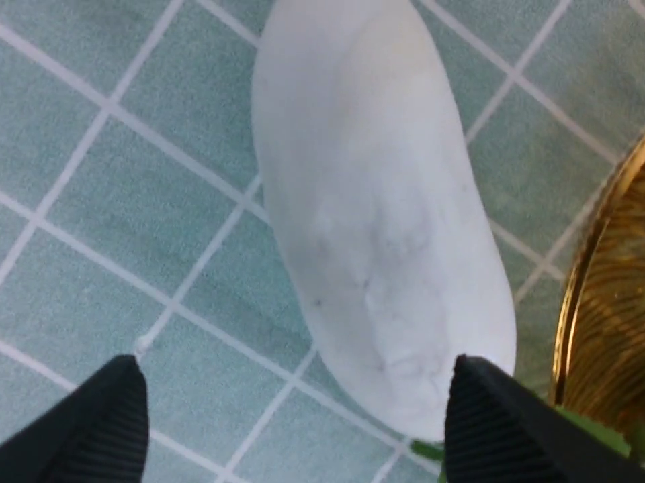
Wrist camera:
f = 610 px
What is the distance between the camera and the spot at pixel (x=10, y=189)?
The spot at pixel (x=10, y=189) sits about 0.179 m away.
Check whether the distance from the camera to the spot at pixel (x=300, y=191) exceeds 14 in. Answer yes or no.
No
